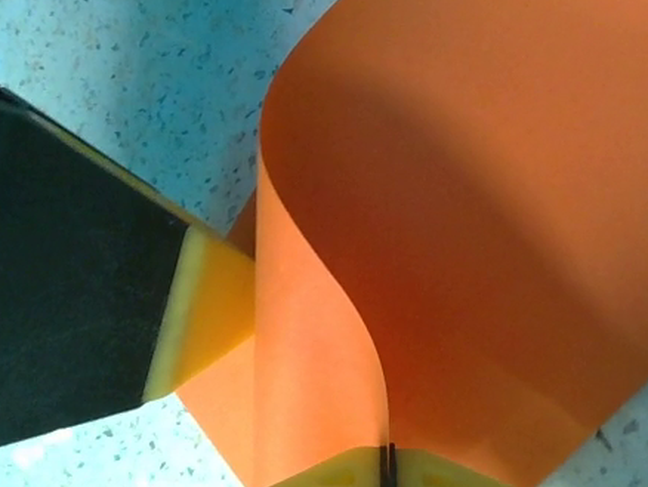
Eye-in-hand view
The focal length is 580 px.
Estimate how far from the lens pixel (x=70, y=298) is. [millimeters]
Approx. 100 millimeters
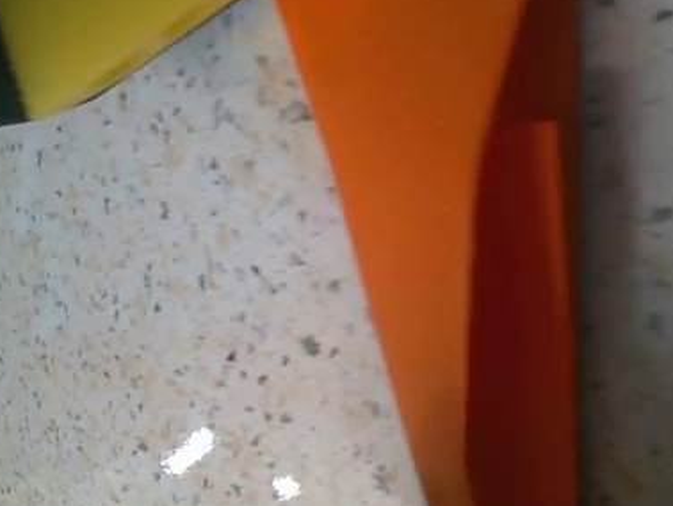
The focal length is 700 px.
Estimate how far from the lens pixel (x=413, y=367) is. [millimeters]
Approx. 95 millimeters
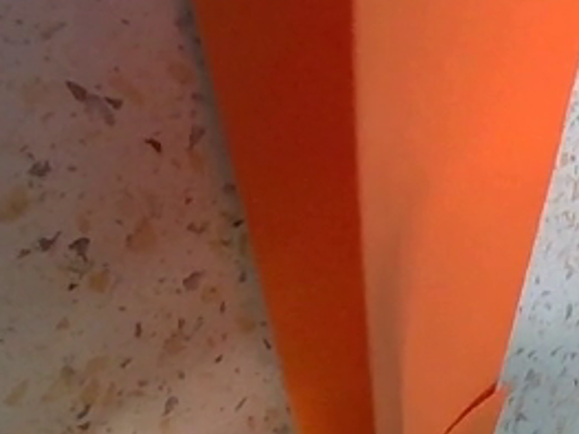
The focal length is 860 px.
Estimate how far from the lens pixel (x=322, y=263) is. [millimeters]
Approx. 115 millimeters
